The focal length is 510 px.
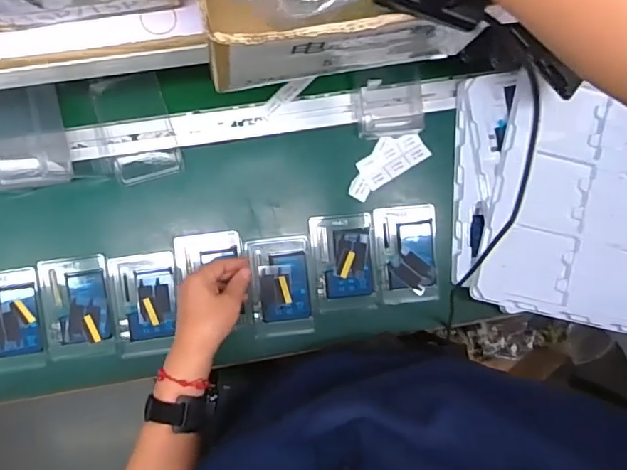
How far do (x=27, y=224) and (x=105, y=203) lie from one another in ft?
0.344

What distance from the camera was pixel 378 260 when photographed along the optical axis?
69.9 cm

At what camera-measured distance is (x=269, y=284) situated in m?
0.669

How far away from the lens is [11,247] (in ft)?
2.050

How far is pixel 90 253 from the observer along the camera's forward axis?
2.101 feet

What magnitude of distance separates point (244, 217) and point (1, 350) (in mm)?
354

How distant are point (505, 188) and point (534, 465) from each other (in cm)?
51.3

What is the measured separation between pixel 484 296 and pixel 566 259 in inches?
4.90

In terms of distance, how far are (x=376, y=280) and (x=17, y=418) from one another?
137.1 cm

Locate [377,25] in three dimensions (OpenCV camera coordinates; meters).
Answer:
(0.042, -0.142, 0.358)

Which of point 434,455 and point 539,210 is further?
point 539,210

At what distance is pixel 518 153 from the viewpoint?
70.2cm

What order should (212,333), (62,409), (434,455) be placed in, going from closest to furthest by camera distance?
(434,455)
(212,333)
(62,409)

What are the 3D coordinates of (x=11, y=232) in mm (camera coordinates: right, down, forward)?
(-389, -4, 624)

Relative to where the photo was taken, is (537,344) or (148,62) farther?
(537,344)

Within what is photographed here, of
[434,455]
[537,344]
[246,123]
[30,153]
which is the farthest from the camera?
[537,344]

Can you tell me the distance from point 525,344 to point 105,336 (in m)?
0.841

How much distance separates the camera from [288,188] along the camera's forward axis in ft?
2.249

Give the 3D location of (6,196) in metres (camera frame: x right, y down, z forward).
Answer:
(-0.394, -0.050, 0.624)

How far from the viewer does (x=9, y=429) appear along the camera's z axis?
4.854 ft

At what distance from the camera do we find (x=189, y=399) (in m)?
0.479

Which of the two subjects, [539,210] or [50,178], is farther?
[539,210]

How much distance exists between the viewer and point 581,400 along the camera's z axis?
263mm
